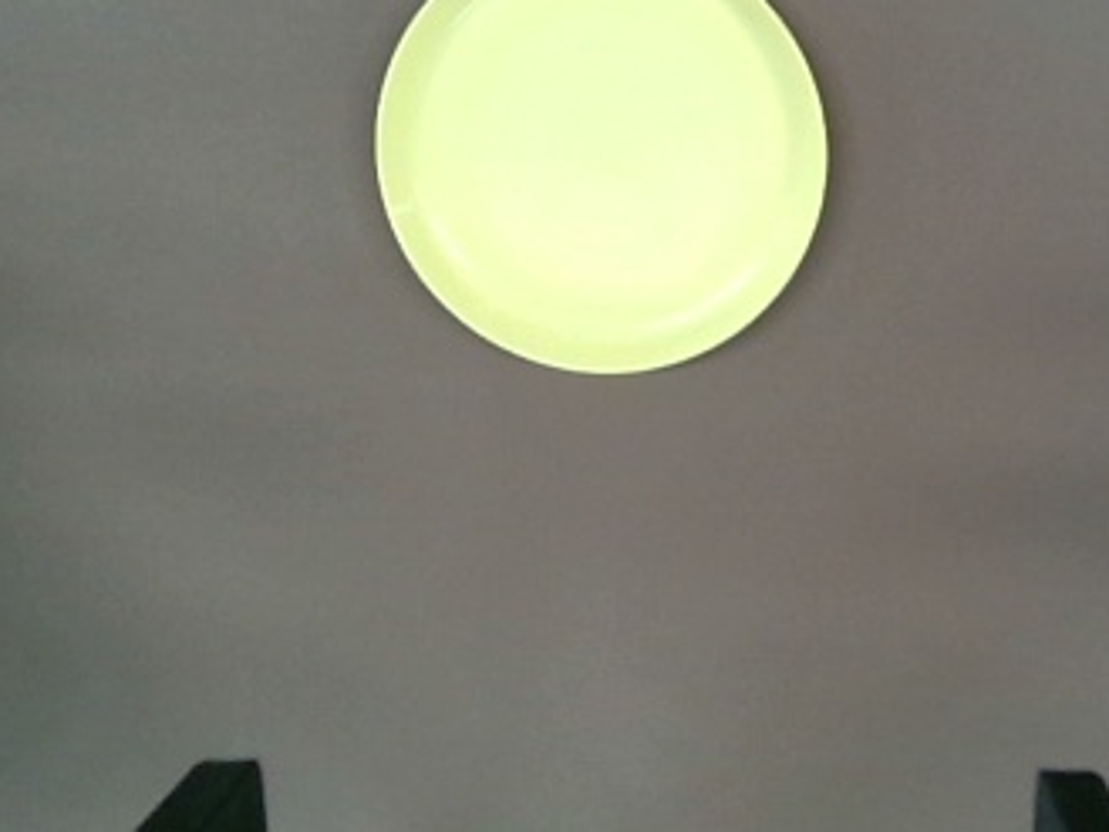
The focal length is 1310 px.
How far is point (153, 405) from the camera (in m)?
0.589
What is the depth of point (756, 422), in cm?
58.7
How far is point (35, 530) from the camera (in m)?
0.608
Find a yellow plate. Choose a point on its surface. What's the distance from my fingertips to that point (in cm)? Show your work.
Where the fingertips would meet: at (664, 803), depth ≈ 16.4 cm
Yellow plate: at (601, 119), depth ≈ 54.5 cm
Forward = object depth − fingertip depth = 54.5 − 16.4 = 38.1 cm
Right of the fingertips ≈ -5.1 cm
Down from the fingertips ≈ -14.7 cm
Distance = √(forward² + right² + down²) = √(38.1² + (-5.1)² + (-14.7)²) = 41.2 cm
